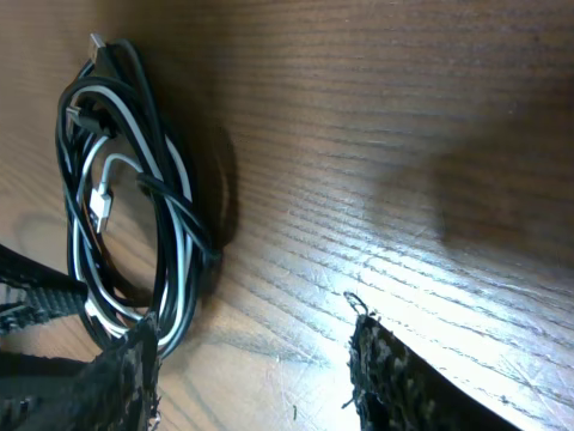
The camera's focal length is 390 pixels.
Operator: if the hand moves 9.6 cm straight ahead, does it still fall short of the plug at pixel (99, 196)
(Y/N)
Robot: Y
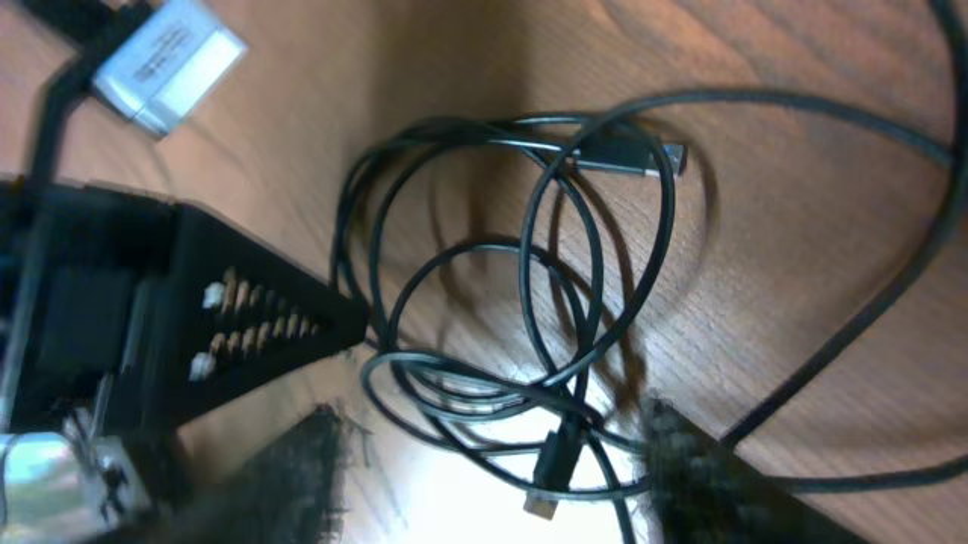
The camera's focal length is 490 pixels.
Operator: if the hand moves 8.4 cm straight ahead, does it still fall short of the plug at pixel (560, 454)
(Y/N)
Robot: N
